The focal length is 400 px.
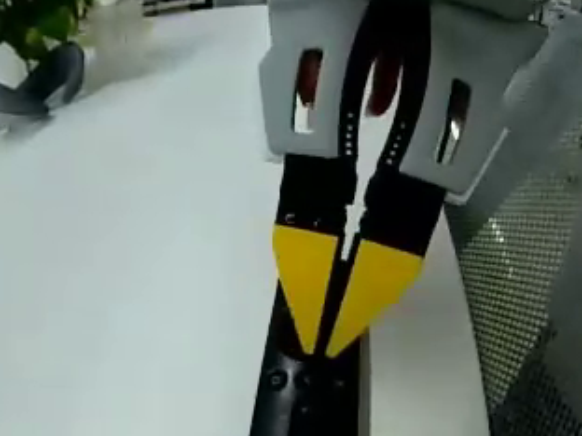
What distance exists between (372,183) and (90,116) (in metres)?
0.420

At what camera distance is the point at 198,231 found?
23.4cm

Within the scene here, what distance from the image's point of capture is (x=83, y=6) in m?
0.466

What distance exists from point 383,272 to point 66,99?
537 mm

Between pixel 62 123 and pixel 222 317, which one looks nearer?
pixel 222 317

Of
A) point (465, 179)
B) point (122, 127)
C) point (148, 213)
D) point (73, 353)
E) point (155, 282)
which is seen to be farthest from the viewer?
point (122, 127)

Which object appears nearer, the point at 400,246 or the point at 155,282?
the point at 400,246

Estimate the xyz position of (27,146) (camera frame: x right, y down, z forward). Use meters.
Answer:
(-0.306, -0.102, 0.386)

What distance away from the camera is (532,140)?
207mm

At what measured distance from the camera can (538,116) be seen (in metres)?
0.202

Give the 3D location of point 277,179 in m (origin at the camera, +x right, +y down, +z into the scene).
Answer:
(-0.010, -0.027, 0.279)

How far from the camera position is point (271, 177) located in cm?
28.1

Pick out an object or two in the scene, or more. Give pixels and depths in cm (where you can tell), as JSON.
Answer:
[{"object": "white table", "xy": [19, 349], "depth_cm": 16.6}, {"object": "potted plant", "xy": [19, 4]}]

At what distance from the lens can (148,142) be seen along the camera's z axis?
0.344 meters

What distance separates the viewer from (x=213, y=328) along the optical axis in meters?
0.177

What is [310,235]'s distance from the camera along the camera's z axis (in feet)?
0.430

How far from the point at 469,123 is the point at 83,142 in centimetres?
37.1

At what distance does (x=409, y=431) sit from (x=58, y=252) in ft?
0.756
